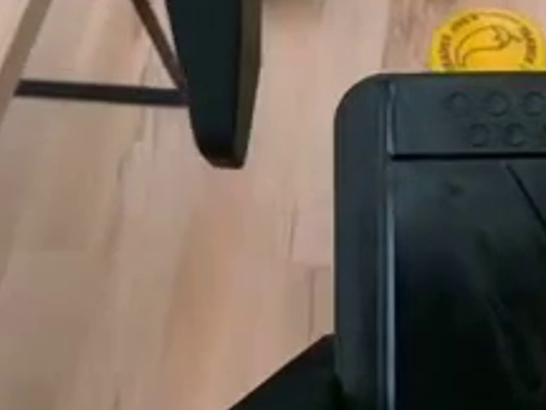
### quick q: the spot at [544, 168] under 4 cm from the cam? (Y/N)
N

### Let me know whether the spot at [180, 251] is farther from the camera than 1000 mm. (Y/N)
N

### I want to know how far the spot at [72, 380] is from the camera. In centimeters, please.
~40.0 cm

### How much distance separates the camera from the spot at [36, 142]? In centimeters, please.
~47.6 cm

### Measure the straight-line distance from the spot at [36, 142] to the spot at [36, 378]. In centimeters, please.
~13.7 cm

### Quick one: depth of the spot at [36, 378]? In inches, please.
~15.9 in

